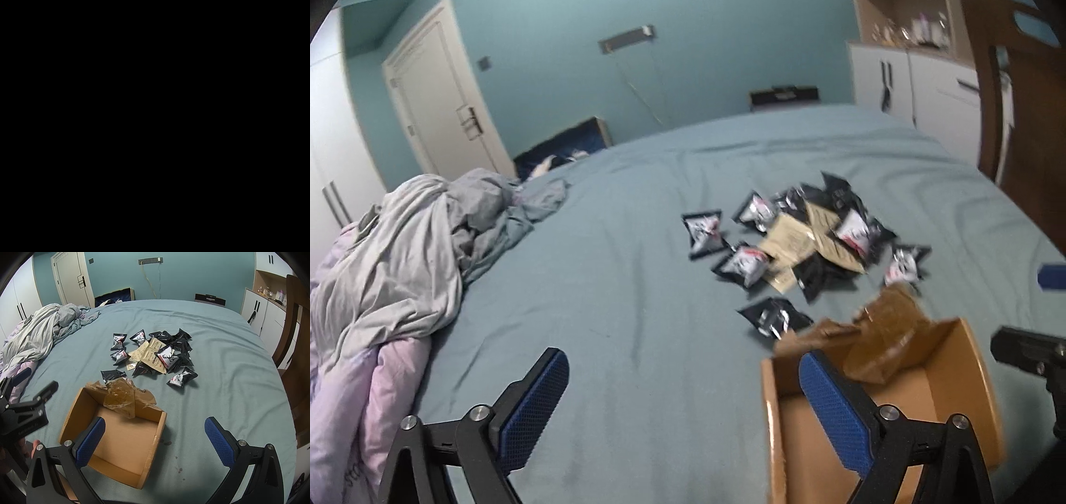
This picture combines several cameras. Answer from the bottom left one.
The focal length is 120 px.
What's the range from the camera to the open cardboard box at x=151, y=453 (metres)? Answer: 0.147 m.
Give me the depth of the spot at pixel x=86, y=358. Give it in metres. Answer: 0.388 m.
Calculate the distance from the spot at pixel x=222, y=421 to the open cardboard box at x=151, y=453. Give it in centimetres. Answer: 17.4 cm.
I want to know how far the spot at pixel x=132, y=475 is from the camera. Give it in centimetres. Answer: 16.7 cm.
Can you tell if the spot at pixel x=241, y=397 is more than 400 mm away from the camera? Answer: No.
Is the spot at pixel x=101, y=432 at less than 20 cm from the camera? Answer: Yes.
